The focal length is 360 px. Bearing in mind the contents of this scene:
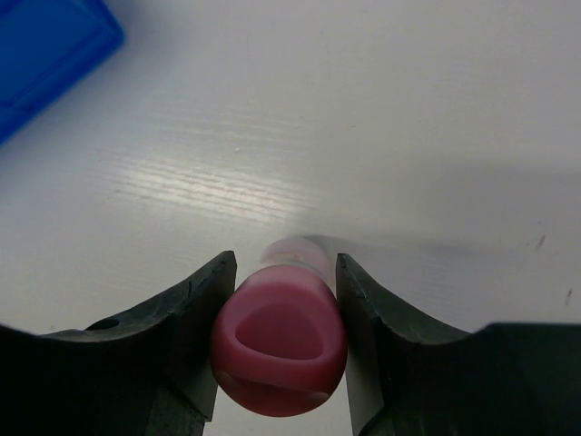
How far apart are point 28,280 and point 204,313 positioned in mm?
231

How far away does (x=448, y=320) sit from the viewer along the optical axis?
0.222 metres

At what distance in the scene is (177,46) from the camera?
0.772 ft

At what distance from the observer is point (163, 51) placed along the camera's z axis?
0.776ft

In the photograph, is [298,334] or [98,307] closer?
[298,334]

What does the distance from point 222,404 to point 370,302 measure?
19.8cm

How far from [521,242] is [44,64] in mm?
308

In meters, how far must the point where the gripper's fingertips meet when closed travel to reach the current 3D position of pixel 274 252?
0.061

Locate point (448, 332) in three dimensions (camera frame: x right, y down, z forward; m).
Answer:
(0.029, 0.023, 0.070)

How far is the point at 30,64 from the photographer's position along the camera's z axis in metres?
0.206

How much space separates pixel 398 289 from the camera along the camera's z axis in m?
0.225

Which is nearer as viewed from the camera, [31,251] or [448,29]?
[448,29]

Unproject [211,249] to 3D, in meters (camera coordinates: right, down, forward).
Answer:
(-0.058, 0.023, 0.238)

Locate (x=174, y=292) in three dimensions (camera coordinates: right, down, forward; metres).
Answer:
(-0.034, 0.021, 0.098)

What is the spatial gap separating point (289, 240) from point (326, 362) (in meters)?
0.135

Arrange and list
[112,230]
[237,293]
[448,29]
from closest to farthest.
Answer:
[237,293] < [448,29] < [112,230]

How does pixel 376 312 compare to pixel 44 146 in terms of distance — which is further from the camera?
pixel 44 146

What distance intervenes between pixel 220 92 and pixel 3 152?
166mm

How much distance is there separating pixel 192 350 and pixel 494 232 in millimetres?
195

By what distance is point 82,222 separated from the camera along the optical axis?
0.816ft

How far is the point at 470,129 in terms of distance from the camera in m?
0.216

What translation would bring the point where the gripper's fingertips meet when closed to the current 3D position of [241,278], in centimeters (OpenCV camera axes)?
(-3.2, 2.3, 8.7)

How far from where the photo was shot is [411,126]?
0.220 m

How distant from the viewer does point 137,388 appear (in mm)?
62

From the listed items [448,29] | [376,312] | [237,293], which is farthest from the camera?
[448,29]

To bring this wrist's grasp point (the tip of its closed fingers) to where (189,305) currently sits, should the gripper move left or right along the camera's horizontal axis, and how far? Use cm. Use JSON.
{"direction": "left", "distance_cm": 2.1}

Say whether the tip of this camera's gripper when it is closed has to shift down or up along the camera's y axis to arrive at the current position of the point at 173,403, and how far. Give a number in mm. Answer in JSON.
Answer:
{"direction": "down", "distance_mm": 23}
